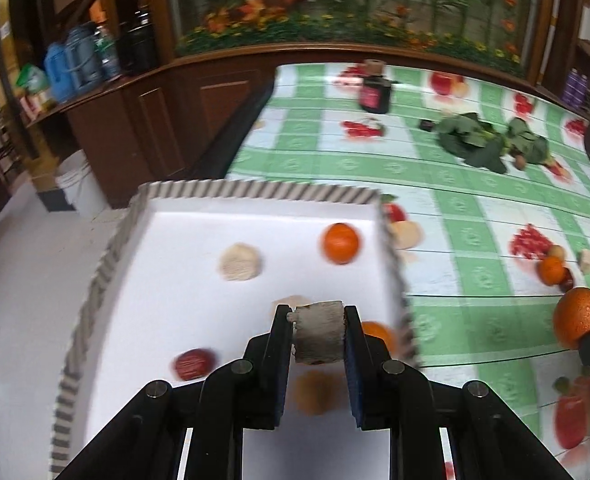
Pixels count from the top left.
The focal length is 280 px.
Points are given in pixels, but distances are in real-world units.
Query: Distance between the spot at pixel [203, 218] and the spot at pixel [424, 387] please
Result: 234 millimetres
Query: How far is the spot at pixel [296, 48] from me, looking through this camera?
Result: 950 millimetres
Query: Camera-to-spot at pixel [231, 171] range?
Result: 318 millimetres
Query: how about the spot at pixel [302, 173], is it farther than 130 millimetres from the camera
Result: yes
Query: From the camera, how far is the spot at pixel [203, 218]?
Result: 255 millimetres
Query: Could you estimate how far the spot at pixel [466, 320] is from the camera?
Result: 187 millimetres
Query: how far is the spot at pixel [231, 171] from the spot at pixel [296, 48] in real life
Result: 943 millimetres
